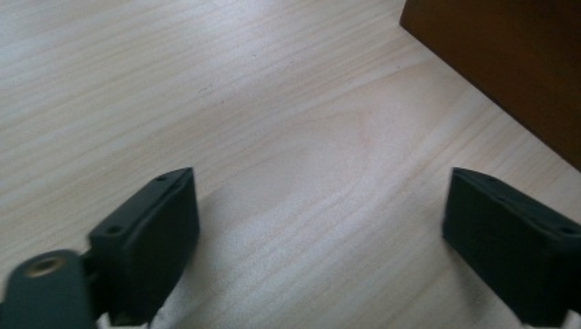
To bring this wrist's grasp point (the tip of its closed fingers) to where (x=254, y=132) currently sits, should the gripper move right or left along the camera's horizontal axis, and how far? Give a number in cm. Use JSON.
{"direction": "left", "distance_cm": 2.4}

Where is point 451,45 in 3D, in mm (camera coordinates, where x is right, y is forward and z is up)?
(71, 131, 53)

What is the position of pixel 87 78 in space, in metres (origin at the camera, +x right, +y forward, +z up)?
(-0.092, 0.133, 0.039)

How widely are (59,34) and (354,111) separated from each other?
0.488 ft

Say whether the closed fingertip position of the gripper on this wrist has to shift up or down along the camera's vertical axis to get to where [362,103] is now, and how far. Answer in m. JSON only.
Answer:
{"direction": "up", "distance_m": 0.034}

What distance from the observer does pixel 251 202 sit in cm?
10.7

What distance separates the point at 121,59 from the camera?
0.139 meters

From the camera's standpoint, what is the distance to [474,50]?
4.82 inches

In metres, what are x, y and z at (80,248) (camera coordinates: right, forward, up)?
(-0.071, 0.100, -0.028)

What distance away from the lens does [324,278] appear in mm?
96

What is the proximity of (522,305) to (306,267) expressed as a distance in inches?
2.21

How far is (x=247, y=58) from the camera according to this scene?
0.458ft

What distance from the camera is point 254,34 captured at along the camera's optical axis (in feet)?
0.481

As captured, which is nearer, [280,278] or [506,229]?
[506,229]

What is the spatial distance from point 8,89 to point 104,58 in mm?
41

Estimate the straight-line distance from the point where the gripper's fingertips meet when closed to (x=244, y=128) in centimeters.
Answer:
3.7

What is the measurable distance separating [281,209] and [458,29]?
0.345 feet

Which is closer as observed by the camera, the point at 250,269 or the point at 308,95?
the point at 250,269

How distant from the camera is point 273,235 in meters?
0.102

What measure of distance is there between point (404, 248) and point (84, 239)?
0.109 metres

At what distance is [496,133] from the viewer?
0.397ft

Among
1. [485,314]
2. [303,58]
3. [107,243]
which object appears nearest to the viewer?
[107,243]

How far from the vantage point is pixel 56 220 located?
0.341 feet

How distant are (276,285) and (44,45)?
0.514ft

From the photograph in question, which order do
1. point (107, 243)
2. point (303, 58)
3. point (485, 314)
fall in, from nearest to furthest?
point (107, 243) < point (485, 314) < point (303, 58)

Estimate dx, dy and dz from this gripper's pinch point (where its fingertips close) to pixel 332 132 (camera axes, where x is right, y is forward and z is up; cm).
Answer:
(0.7, 0.7, 2.1)
